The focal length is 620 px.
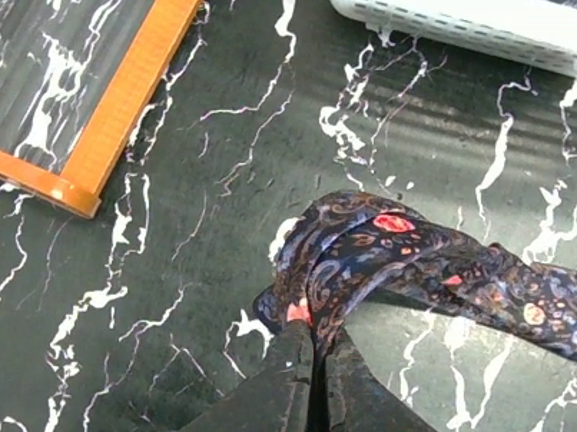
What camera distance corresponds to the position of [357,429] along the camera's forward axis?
0.081m

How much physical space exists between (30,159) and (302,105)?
152 mm

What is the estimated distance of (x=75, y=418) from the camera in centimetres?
32.2

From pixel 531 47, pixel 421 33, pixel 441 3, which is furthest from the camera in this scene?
pixel 421 33

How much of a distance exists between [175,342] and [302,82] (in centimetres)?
16.2

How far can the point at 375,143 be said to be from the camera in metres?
0.353

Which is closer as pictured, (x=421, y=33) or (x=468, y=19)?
(x=468, y=19)

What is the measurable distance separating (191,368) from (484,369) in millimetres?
159

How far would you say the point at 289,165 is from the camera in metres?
0.350

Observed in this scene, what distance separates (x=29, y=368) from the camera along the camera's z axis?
32.7 cm

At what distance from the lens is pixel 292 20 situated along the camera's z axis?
36.8 centimetres

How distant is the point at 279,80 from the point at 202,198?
8.0 centimetres

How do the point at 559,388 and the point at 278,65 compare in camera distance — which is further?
the point at 278,65

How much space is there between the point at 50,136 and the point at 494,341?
0.268 meters

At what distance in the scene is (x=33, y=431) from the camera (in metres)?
0.321

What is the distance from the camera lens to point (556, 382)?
0.325m

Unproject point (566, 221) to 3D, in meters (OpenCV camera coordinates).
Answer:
(0.159, 0.003, 0.344)

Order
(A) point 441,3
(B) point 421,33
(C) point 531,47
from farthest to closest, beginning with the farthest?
(B) point 421,33, (C) point 531,47, (A) point 441,3

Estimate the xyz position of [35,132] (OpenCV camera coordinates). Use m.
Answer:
(-0.138, -0.045, 0.351)

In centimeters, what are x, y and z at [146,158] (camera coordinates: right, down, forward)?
(-7.7, -3.1, 35.1)

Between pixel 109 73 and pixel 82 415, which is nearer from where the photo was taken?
pixel 82 415

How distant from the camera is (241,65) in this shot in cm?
36.2

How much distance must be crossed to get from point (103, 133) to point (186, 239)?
0.226 ft
